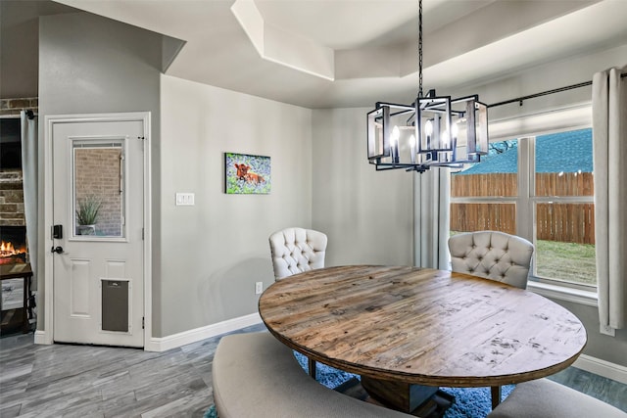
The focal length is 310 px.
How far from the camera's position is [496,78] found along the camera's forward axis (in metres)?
2.81

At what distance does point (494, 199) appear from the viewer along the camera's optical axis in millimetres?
3016

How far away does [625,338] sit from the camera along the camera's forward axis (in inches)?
84.8

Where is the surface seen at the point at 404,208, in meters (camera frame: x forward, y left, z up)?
(3.53, -1.04, 0.01)

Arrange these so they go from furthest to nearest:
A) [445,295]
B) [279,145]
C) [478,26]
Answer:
[279,145]
[478,26]
[445,295]

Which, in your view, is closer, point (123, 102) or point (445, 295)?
point (445, 295)

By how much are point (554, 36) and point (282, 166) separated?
2.58m

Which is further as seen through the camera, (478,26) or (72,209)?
(72,209)

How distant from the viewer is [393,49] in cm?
284

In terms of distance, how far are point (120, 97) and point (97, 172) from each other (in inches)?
28.0

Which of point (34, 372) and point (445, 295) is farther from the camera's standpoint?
point (34, 372)

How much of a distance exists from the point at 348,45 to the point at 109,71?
2.17 metres

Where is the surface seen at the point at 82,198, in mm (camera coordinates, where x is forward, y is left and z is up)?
(2816, 2114, 99)

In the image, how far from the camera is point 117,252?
278 cm

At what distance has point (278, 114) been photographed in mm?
3520

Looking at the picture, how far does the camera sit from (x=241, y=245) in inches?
128

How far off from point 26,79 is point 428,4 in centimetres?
449

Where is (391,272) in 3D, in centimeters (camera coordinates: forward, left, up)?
(225, -57, -47)

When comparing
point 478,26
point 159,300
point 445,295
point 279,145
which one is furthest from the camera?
point 279,145

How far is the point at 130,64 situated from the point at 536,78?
3501 millimetres

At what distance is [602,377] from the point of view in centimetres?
224

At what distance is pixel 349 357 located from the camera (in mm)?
1026

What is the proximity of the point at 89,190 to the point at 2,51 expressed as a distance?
1975 mm
